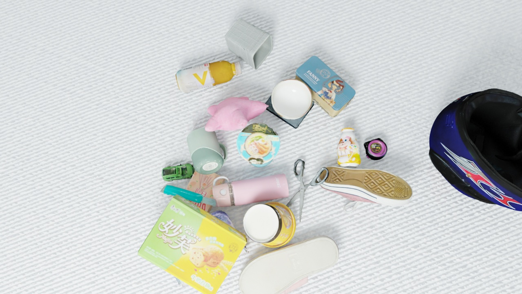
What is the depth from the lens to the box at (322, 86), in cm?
106.9
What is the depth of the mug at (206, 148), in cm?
102.5
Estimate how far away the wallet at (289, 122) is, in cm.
108.7
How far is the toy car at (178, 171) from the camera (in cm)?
104.6
